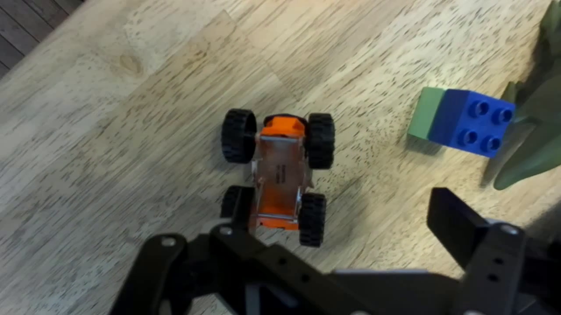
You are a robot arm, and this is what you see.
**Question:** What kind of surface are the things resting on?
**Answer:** A light wood-grain surface.

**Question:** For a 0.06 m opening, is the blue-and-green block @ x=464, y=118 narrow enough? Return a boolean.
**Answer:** true

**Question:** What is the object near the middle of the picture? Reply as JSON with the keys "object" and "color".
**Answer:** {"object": "toy car", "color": "orange and black"}

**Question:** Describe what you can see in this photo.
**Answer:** An orange toy car with chunky black wheels sits on a light wood-grain surface, with a blue and green toy block to its right. Part of a green object shows at the right edge. The black fingers of a gripper reach in from the bottom.

